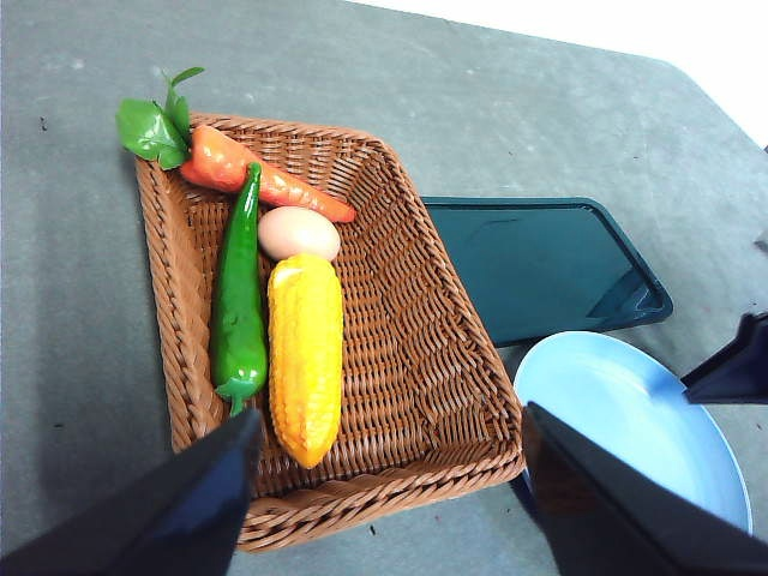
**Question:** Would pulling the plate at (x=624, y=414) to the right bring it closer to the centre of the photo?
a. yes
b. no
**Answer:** b. no

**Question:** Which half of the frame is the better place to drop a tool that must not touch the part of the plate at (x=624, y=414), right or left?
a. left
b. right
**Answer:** a. left

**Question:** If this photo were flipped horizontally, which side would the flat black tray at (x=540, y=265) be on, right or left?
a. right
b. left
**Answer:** b. left

